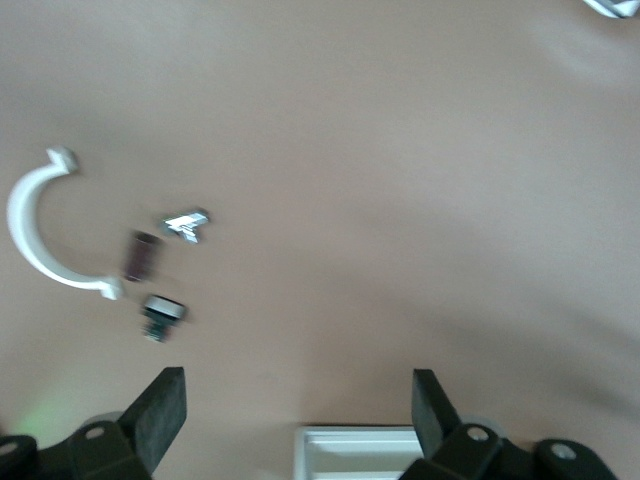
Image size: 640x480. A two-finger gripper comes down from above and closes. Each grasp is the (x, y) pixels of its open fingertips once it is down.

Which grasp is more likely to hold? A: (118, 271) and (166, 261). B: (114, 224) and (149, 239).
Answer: A

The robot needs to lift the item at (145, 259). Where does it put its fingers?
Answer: [[125, 251], [160, 264]]

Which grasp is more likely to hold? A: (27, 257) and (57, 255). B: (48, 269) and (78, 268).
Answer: A

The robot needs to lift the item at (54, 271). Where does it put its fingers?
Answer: [[15, 250], [56, 249]]

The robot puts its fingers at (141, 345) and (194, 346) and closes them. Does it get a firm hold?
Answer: No

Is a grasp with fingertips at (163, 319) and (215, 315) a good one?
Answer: No

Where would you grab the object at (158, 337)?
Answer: [[139, 333], [186, 303]]

